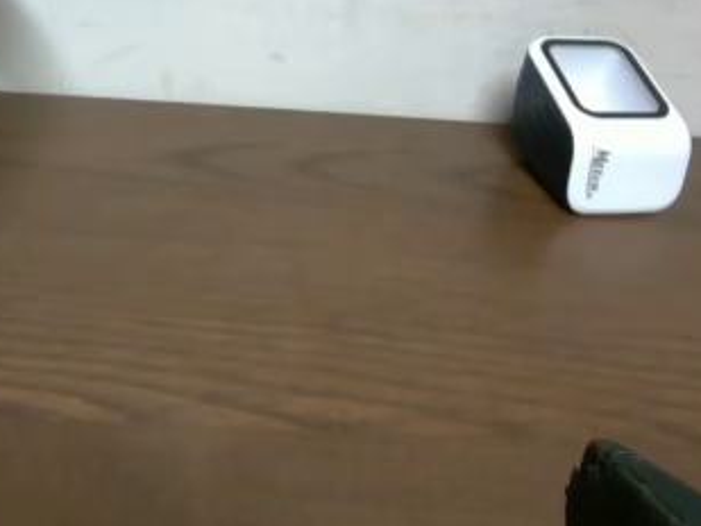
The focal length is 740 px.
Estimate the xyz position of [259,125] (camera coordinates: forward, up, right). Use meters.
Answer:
(0.582, 0.110, -0.074)

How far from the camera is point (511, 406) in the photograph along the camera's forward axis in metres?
0.36

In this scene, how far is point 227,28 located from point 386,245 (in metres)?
0.24

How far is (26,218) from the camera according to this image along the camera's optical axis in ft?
1.42

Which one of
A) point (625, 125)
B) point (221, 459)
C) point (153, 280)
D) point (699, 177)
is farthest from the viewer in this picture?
point (699, 177)

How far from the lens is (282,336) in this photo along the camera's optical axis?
377 millimetres

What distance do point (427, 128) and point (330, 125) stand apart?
0.08 metres

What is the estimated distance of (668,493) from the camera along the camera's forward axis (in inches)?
3.23

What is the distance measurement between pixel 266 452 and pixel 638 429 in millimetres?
173

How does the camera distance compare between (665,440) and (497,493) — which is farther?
(665,440)

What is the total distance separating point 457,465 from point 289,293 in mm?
133

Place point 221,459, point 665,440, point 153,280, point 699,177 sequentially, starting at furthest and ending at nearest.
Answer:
point 699,177 → point 153,280 → point 665,440 → point 221,459

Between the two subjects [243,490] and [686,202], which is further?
[686,202]

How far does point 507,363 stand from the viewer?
38.4cm

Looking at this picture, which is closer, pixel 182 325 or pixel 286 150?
pixel 182 325

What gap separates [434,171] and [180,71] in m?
0.22

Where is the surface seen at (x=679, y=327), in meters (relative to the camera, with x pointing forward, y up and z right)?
(0.431, -0.035, 0.179)

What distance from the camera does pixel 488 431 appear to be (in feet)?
1.13

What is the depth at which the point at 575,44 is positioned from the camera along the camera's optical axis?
0.55 metres

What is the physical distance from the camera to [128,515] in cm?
27.8

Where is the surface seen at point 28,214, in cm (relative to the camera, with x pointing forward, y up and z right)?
(43.5, 3.0, -19.9)

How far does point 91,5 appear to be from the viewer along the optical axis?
55.0 cm

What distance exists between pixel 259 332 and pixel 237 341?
0.047 feet
